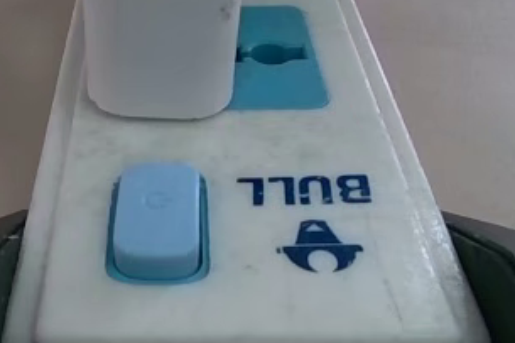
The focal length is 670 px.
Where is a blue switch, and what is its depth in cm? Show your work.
Pixel: (157, 215)
Endpoints: (112, 223), (203, 223)
Apparent size = 203 - 112 = 91 px
Actual size ≈ 1.2 cm
Depth = focal length * actual size / apparent size = 670 * 1.2 / 91 = 8.8 cm
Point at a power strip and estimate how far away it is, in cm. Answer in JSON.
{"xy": [331, 318], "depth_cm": 7.8}
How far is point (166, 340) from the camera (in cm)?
7.7
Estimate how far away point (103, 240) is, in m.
0.087
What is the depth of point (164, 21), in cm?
9.2
